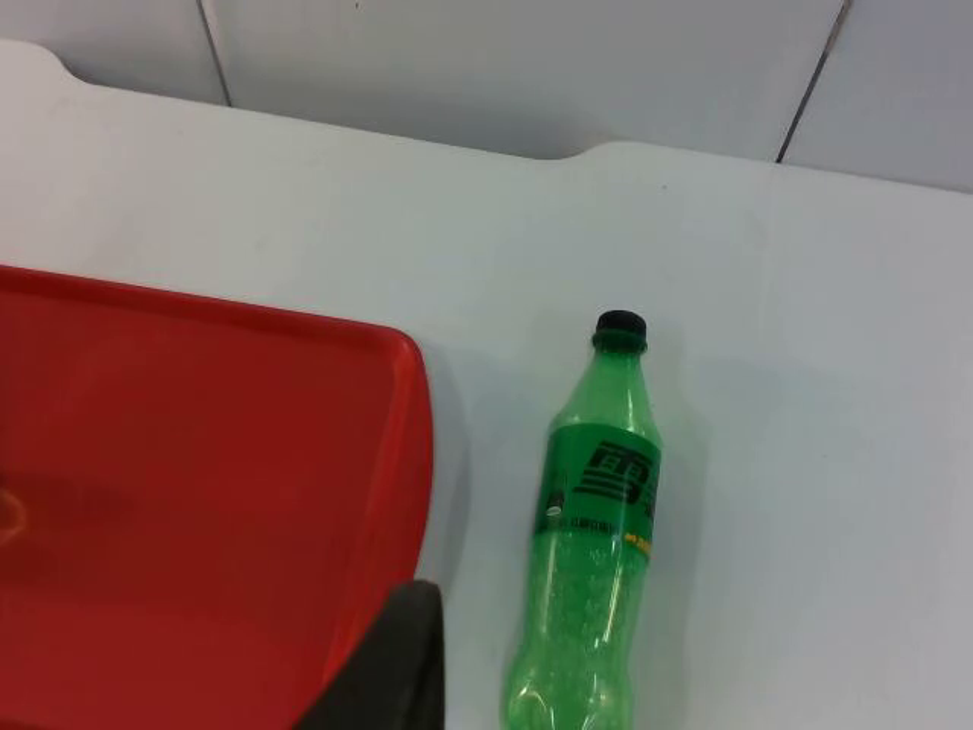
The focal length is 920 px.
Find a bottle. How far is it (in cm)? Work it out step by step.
Pixel: (569, 683)
Edges: (536, 517), (651, 530)
Size in the image = sqrt((651 - 536)^2 + (530 - 517)^2) = 116 px
Real size: about 5.7 cm
Depth = focal length * real size / size in the image = 920 * 5.7 / 116 = 45.2 cm
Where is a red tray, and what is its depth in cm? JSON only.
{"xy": [218, 463], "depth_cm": 52.3}
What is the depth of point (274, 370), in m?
0.552
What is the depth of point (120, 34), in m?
0.650
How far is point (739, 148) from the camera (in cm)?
63.2
